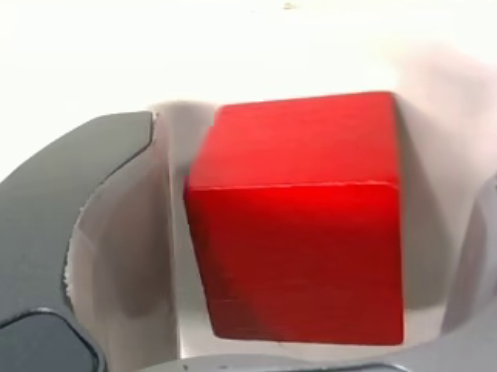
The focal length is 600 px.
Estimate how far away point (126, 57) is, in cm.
14.9
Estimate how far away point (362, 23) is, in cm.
12.9
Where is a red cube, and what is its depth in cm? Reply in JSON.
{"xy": [297, 215], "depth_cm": 11.1}
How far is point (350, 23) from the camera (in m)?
0.130
